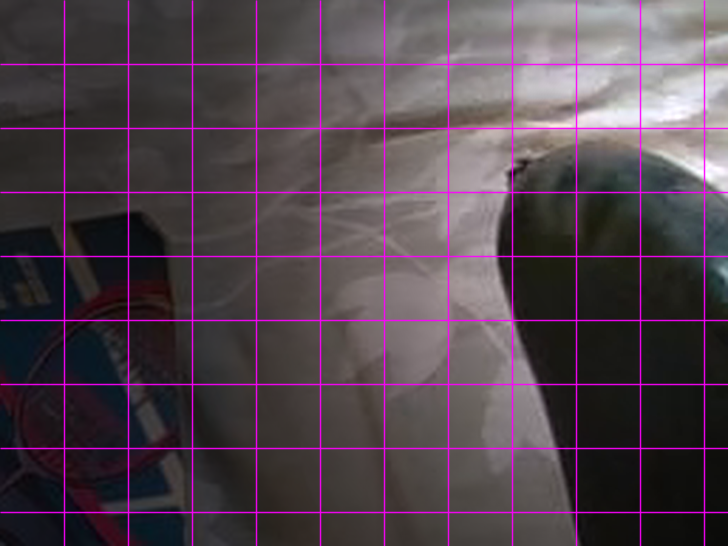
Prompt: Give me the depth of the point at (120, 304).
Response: 0.26 m

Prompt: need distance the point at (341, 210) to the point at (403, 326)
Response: 0.04 m

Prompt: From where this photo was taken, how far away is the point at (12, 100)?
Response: 0.31 m

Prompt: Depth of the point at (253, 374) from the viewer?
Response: 0.27 m

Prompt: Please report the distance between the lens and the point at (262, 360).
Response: 0.27 m

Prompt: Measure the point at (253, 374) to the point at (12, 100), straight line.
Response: 0.11 m

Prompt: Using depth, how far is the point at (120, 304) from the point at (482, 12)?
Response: 0.15 m

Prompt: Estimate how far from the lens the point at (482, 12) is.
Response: 0.35 m

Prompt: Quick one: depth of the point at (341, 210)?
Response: 0.30 m

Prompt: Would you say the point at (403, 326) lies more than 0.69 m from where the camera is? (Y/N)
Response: N

